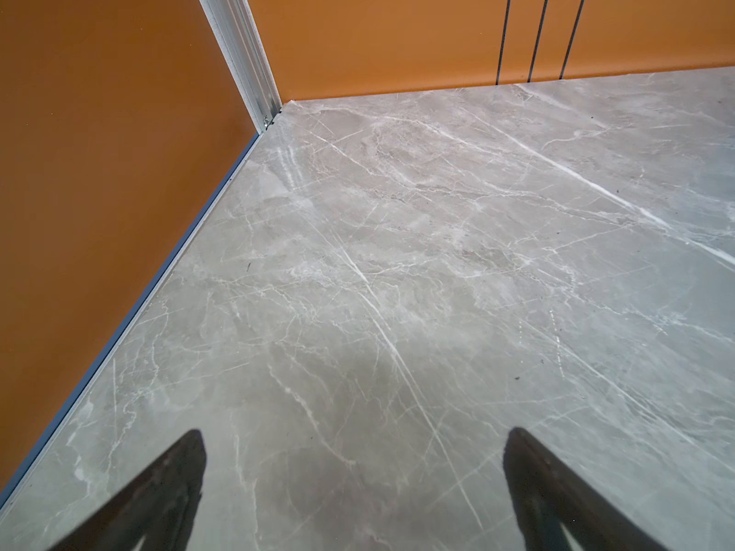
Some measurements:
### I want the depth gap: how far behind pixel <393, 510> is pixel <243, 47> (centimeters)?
26.5 cm.

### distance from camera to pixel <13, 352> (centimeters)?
22.0 cm.

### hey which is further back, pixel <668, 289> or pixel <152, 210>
Pixel <152, 210>.

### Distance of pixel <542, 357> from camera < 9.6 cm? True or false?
False.

